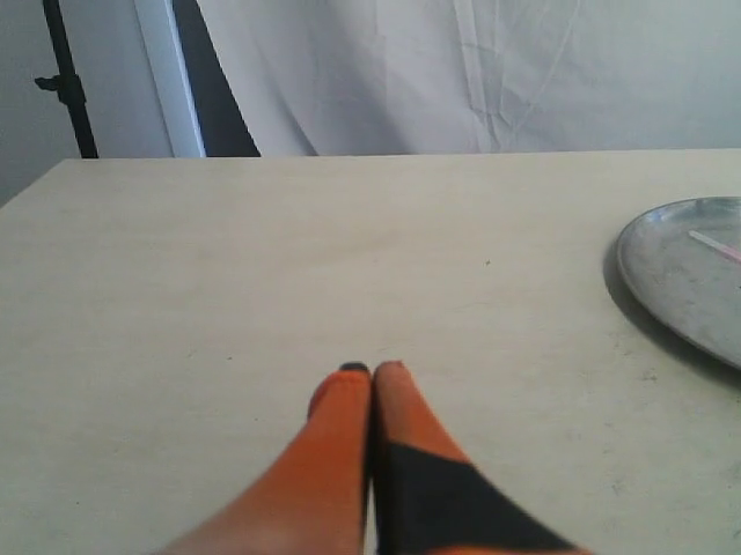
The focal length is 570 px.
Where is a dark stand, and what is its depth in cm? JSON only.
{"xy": [70, 81], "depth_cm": 67.8}
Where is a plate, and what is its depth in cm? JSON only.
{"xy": [677, 279], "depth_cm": 44.1}
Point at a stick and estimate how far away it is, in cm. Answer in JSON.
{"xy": [716, 245], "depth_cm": 47.6}
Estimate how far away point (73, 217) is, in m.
0.556
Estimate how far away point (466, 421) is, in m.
0.329
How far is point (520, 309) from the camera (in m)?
0.413
